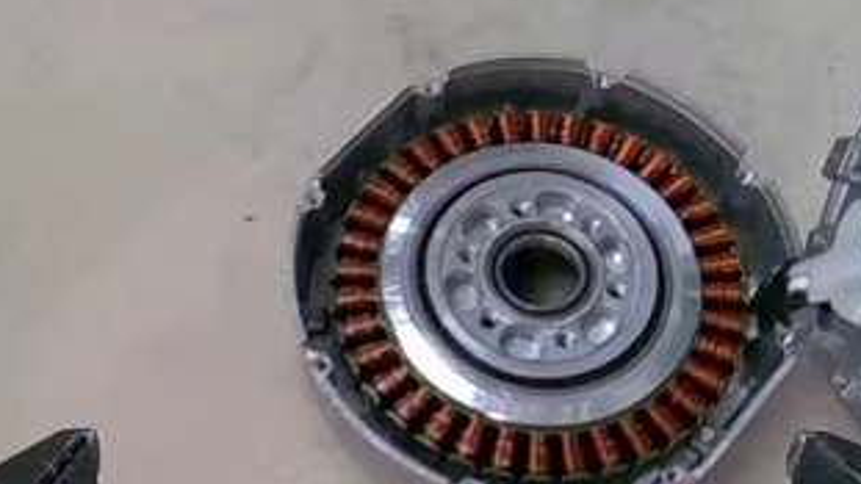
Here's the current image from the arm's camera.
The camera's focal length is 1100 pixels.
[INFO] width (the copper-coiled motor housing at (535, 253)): 8.8 centimetres.
